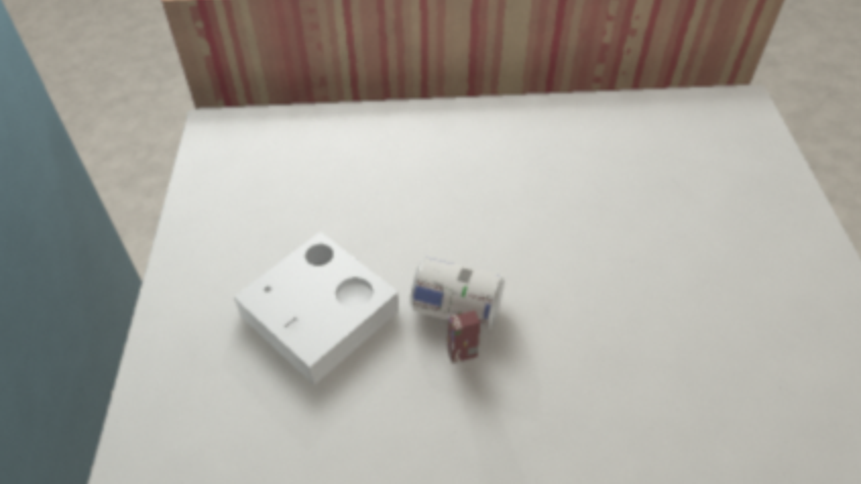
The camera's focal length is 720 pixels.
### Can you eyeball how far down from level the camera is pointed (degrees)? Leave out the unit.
50

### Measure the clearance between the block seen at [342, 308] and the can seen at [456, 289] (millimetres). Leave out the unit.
18

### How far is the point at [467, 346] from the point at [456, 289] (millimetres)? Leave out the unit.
72

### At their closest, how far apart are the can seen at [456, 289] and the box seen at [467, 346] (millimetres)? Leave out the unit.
10

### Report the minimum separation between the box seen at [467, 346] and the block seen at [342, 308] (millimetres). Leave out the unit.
89

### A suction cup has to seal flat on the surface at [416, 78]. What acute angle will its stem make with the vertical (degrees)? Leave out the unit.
90

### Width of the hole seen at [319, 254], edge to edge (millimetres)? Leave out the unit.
41

